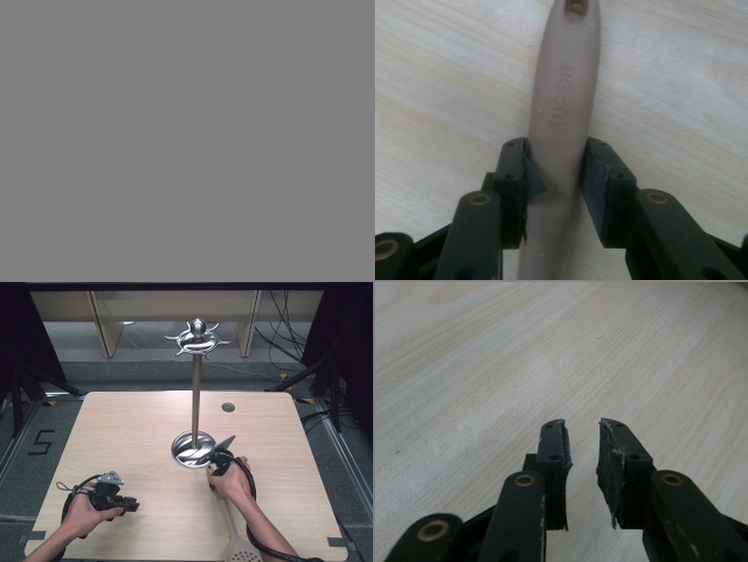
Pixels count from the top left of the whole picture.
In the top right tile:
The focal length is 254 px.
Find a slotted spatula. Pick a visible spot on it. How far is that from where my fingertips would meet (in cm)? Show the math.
Where the fingertips would meet: at (551, 154), depth ≈ 11.2 cm
Slotted spatula: at (563, 110), depth ≈ 8.5 cm
Forward = object depth − fingertip depth = 8.5 − 11.2 = -2.7 cm
Right of the fingertips ≈ 0.2 cm
Down from the fingertips ≈ -1.6 cm
Straight-line distance = √(forward² + right² + down²) = √((-2.7)² + 0.2² + (-1.6)²) = 3.1 cm
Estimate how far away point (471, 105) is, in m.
0.120
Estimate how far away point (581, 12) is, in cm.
8.1
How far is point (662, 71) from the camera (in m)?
0.104
